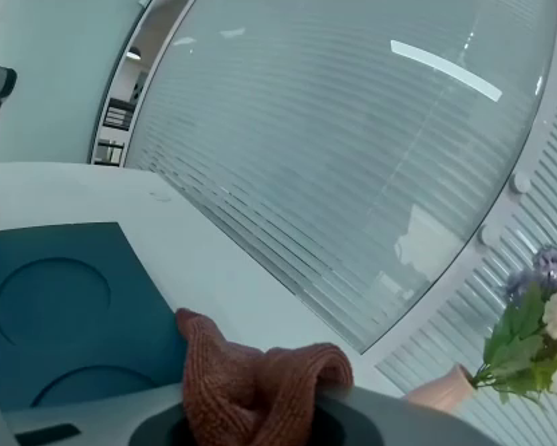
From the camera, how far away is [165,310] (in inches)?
5.14

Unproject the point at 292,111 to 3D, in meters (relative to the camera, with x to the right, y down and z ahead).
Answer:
(0.030, -0.228, 0.405)

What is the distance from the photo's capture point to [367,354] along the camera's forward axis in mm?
296

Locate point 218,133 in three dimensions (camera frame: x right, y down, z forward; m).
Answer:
(-0.149, -0.236, 0.507)

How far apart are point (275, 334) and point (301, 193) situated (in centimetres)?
25.8

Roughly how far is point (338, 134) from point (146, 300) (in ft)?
1.25

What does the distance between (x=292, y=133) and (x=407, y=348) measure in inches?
17.66

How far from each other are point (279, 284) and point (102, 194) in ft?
1.37

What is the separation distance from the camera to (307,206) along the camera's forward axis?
0.39 m

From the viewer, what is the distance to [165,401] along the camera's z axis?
0.05 meters

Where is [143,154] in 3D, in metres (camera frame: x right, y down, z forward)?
(-0.522, -0.294, 0.711)

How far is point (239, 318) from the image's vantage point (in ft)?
0.82

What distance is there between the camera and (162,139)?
2.108 ft

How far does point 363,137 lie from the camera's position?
0.34 meters

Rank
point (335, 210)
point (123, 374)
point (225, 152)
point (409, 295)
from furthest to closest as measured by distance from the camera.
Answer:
1. point (225, 152)
2. point (335, 210)
3. point (409, 295)
4. point (123, 374)

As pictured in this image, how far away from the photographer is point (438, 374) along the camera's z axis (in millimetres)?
236

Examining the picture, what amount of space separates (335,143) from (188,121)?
1.506ft

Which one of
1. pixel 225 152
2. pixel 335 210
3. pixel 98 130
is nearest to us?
pixel 335 210

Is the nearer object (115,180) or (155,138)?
(115,180)

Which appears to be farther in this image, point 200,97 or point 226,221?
point 200,97

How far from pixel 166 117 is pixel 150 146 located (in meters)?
0.13

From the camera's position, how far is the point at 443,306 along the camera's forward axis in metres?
0.25

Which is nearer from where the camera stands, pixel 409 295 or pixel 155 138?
pixel 409 295
